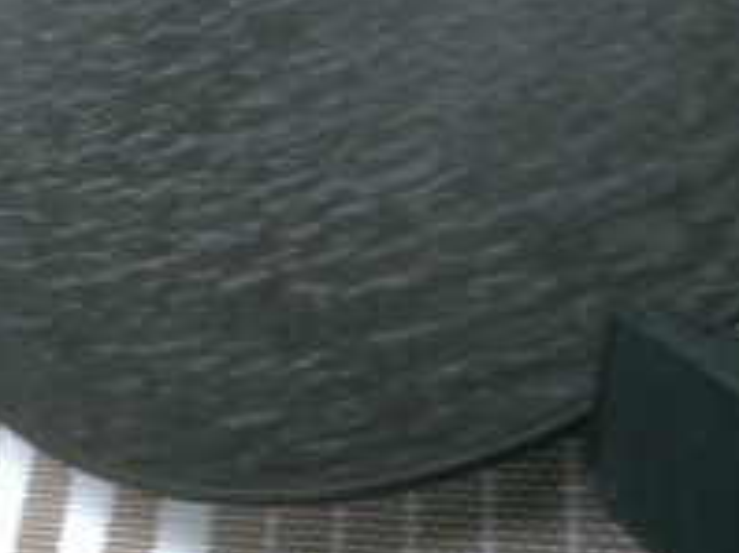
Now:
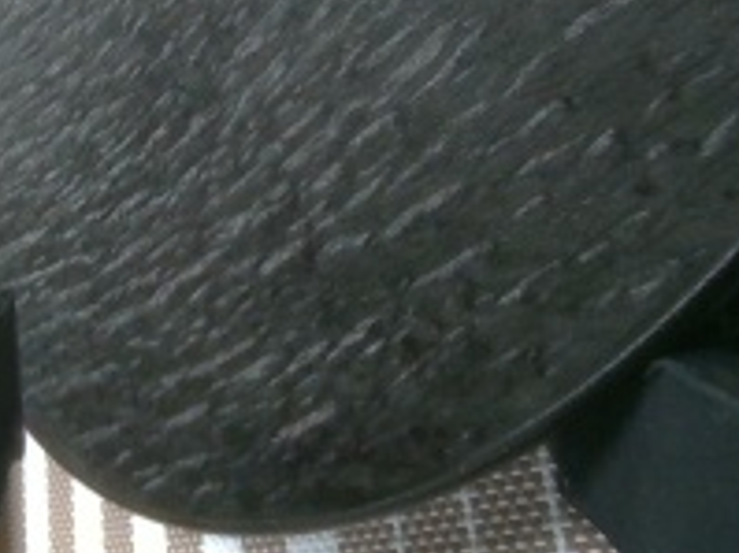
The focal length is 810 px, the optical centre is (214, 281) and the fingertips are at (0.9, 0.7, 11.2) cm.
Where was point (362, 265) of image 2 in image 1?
[320, 309]
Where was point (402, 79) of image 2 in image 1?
[390, 180]
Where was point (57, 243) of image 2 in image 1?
[7, 192]
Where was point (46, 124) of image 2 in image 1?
[23, 81]
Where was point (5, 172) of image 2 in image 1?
out of view
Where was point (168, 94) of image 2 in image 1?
[163, 106]
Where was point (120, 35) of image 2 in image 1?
[128, 36]
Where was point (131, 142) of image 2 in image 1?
[112, 132]
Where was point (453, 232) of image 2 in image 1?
[409, 309]
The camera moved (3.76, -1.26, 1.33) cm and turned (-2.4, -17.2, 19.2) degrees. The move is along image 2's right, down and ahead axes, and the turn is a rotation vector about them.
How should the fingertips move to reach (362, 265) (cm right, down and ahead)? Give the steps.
Match in image 1: (320, 309)
Lens distortion: small
Without the rotation = (320, 309) rotated by (2.4, 17.2, -19.2) degrees = (579, 194)
Parallax in x = 579 - 362 = 217 px
Pixels from centre = 579 - 214 = 365 px
Depth = (focal length · move right - pixels from centre · move ahead) / parallax = (810 · 3.76 - 365 · 1.33) / 217 = (3045.6 - 485.45) / 217 = 2560.15 / 217 = 11.8 cm
Right of the camera = (x - centre x) · depth / focal length = (362 - 214) · 11.8 / 810 = 2.2 cm
Down from the camera = (y - centre y) · depth / focal length = (265 - 281) · 11.8 / 810 = -0.2 cm
From the fingertips = (right, down, depth) - fingertips = (2.2, -0.2, 11.8) - (0.9, 0.7, 11.2) = (1.3, -0.9, 0.6) cm
Between the fingers? maybe
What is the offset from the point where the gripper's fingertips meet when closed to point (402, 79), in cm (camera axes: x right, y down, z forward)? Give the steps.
Match in image 1: (390, 180)
Lens distortion: small
Without the rotation = (390, 180) rotated by (2.4, 17.2, -19.2) degrees = (612, 30)
Parallax in x = 612 - 402 = 210 px
Pixels from centre = 612 - 214 = 398 px
Depth = (focal length · move right - pixels from centre · move ahead) / parallax = (810 · 3.76 - 398 · 1.33) / 210 = (3045.6 - 529.34) / 210 = 2516.26 / 210 = 12.0 cm
Right of the camera = (x - centre x) · depth / focal length = (402 - 214) · 12.0 / 810 = 2.8 cm
Down from the camera = (y - centre y) · depth / focal length = (79 - 281) · 12.0 / 810 = -3.0 cm
From the fingertips = (right, down, depth) - fingertips = (2.8, -3.0, 12.0) - (0.9, 0.7, 11.2) = (1.9, -3.7, 0.8) cm
Between the fingers? no
